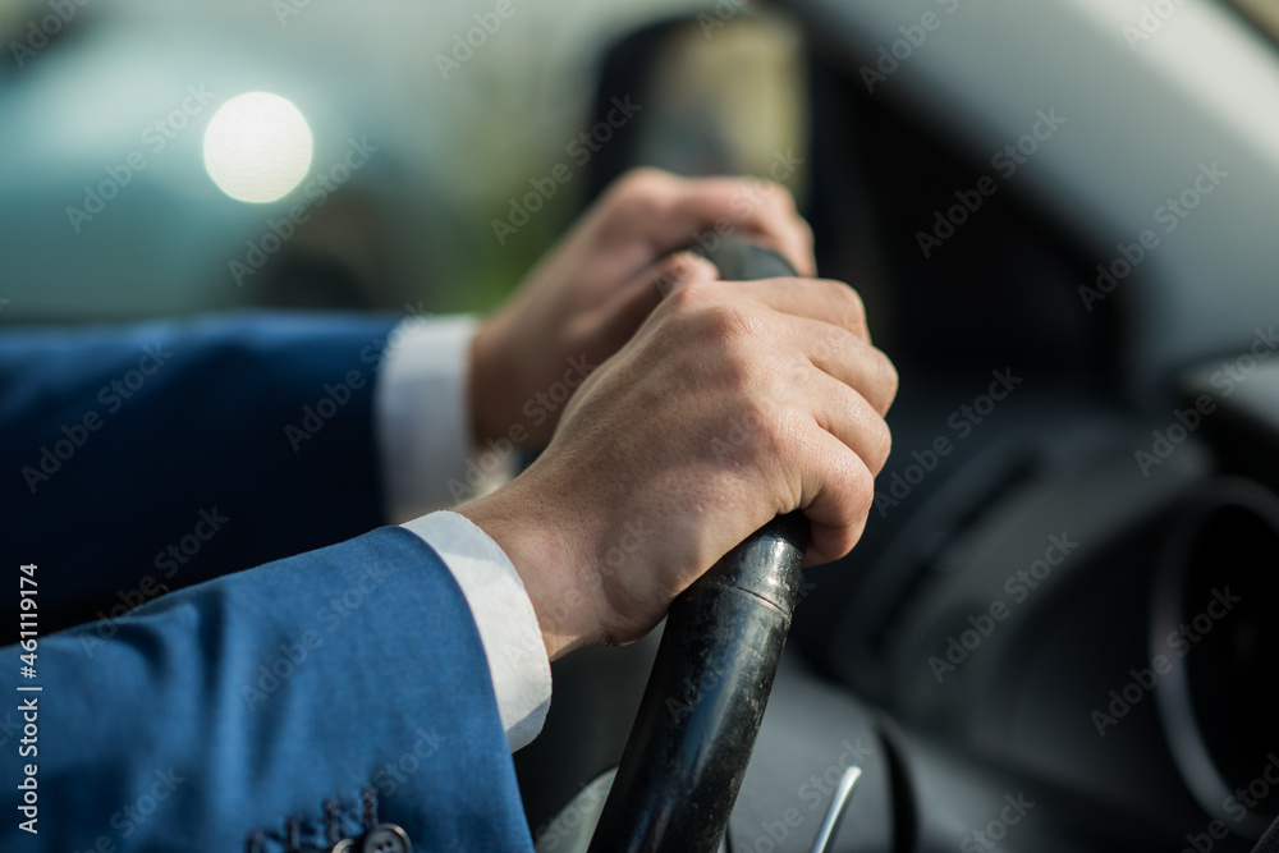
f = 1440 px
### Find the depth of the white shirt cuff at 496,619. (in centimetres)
It's roughly 45.9 cm from the lens.

